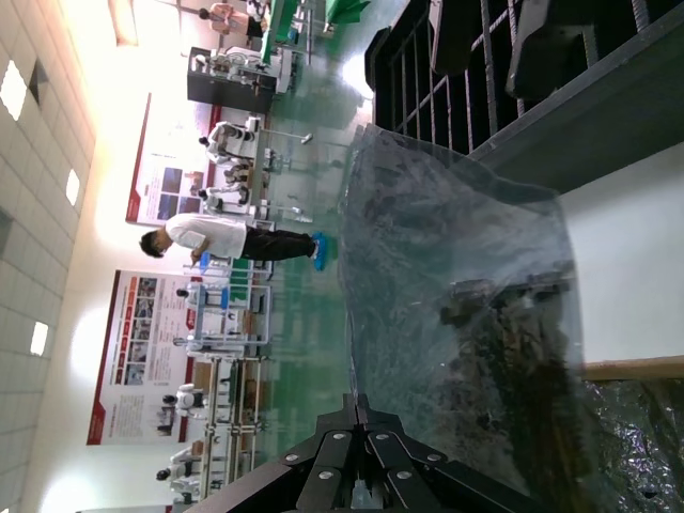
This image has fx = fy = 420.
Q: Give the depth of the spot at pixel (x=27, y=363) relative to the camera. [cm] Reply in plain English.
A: Measured from the camera, the spot at pixel (x=27, y=363) is 517.4 cm away.
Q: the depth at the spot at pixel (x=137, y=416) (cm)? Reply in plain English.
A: The spot at pixel (x=137, y=416) sits 576.0 cm from the camera.
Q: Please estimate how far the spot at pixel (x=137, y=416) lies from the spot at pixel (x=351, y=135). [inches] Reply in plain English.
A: distance from the spot at pixel (x=137, y=416) to the spot at pixel (x=351, y=135) is roughly 192.0 in
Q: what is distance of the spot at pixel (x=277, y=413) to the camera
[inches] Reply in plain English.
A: Relative to the camera, the spot at pixel (x=277, y=413) sits at a depth of 193.4 in.
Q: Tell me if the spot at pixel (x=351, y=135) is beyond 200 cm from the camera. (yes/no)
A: Yes.
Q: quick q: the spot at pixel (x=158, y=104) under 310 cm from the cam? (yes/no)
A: No.
